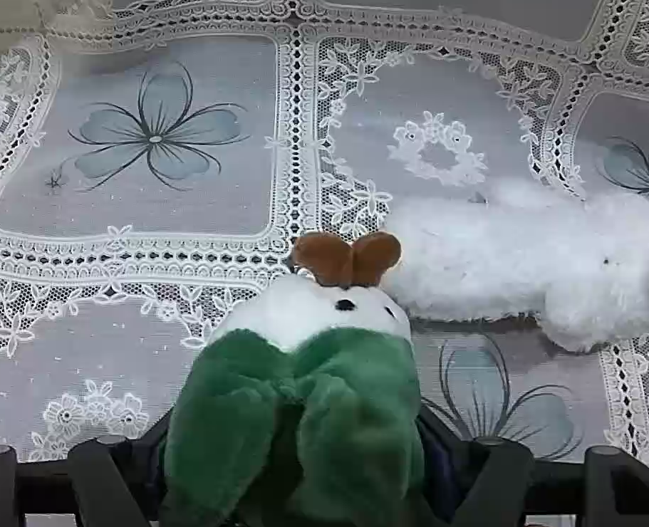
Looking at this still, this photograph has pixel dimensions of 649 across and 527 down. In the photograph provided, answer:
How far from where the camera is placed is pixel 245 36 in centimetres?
21.3

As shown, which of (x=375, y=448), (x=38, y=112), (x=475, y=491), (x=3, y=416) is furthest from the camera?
(x=38, y=112)

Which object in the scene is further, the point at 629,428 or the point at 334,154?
the point at 334,154

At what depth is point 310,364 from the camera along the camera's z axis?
10.9cm

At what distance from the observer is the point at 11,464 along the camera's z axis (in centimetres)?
7.8

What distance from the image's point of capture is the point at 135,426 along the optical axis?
0.148 m

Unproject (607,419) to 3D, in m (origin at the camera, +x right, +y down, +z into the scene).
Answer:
(0.105, 0.056, 0.167)

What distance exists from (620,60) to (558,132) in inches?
2.14

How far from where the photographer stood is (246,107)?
0.221 metres

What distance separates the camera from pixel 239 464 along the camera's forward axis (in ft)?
0.313

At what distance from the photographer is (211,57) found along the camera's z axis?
0.220 meters

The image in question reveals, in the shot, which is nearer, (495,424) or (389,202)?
(495,424)

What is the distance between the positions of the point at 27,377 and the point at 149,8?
15.6cm

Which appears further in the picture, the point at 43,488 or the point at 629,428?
the point at 629,428

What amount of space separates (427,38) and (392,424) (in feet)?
0.546

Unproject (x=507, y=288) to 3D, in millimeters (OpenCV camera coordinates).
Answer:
(59, 7, 161)

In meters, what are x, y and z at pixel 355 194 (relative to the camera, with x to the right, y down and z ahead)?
(0.012, -0.027, 0.204)

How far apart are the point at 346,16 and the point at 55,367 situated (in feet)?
0.567

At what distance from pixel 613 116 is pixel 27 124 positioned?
26.9cm

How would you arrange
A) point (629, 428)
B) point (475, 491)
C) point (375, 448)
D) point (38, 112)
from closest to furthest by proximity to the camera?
point (475, 491), point (375, 448), point (629, 428), point (38, 112)

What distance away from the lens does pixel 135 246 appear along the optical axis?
0.180 meters

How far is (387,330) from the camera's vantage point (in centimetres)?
12.4

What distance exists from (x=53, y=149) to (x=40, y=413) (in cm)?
11.3
